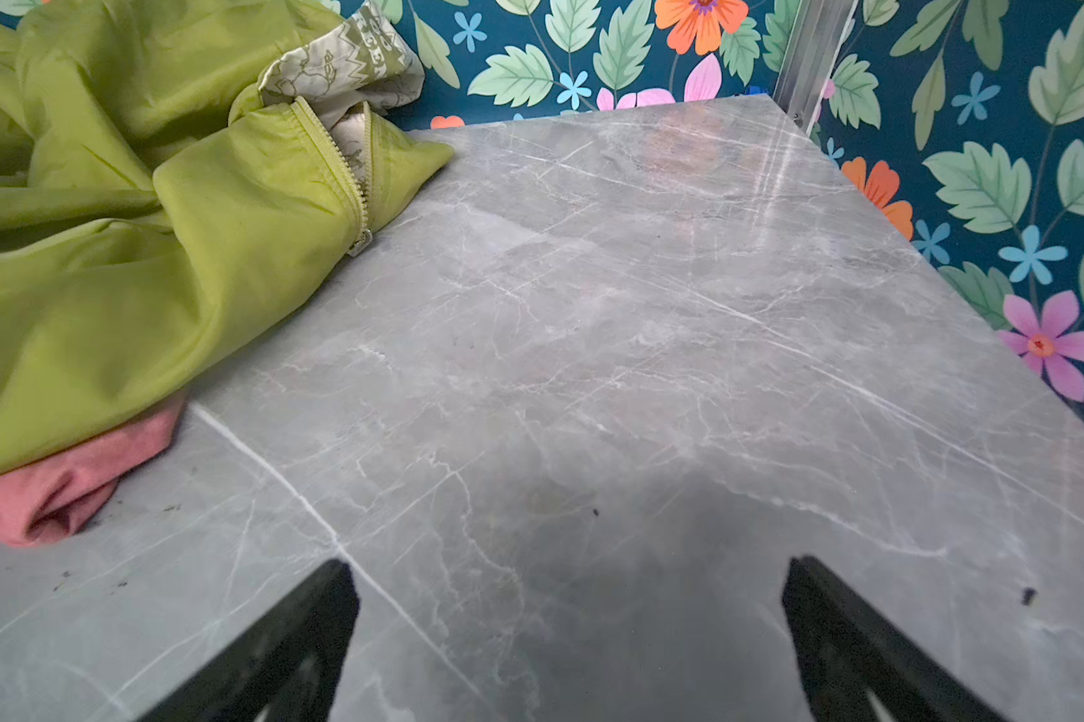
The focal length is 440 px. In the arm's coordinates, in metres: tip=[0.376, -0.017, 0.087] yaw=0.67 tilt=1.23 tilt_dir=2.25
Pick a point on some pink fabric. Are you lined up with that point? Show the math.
Pink fabric: pixel (58, 508)
Going straight down, the gripper lands at: (571, 648)
Gap right in the picture ≈ -0.204 m
Gap up in the picture ≈ 0.045 m
Picture right, in the arm's axes = (cos(yaw), sin(yaw)) = (cos(0.67), sin(0.67)) = (0.784, 0.621)
Picture up, in the arm's axes = (-sin(yaw), cos(yaw)) = (-0.621, 0.784)
Move = gap right × picture right + gap up × picture up = -0.204 × (0.784, 0.621) + 0.045 × (-0.621, 0.784) = (-0.188, -0.091) m
Target = tip + move = (0.376, -0.017) + (-0.188, -0.091) = (0.188, -0.108) m
Distance to move = √((-0.188)² + (-0.091)²) = 0.209 m
Lined up (within 0.02 m)? 0.209 ≥ 0.02, so no
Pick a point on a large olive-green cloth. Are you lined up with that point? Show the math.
Large olive-green cloth: pixel (124, 229)
Going straight down, the gripper lands at: (571, 648)
Gap right in the picture ≈ -0.192 m
Gap up in the picture ≈ 0.137 m
Picture right, in the arm's axes = (cos(yaw), sin(yaw)) = (cos(0.67), sin(0.67)) = (0.784, 0.621)
Picture up, in the arm's axes = (-sin(yaw), cos(yaw)) = (-0.621, 0.784)
Move = gap right × picture right + gap up × picture up = -0.192 × (0.784, 0.621) + 0.137 × (-0.621, 0.784) = (-0.236, -0.012) m
Target = tip + move = (0.376, -0.017) + (-0.236, -0.012) = (0.140, -0.029) m
Distance to move = √((-0.236)² + (-0.012)²) = 0.236 m
Lined up (within 0.02 m)? 0.236 ≥ 0.02, so no
